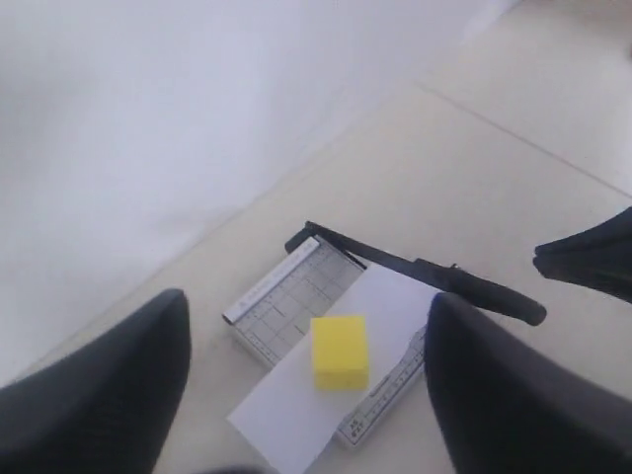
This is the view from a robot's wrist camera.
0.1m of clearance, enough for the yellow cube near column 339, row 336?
Yes.
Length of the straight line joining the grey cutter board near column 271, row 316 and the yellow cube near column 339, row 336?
0.118m.
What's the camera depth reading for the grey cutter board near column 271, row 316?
0.609m.
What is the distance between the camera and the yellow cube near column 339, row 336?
0.523m.
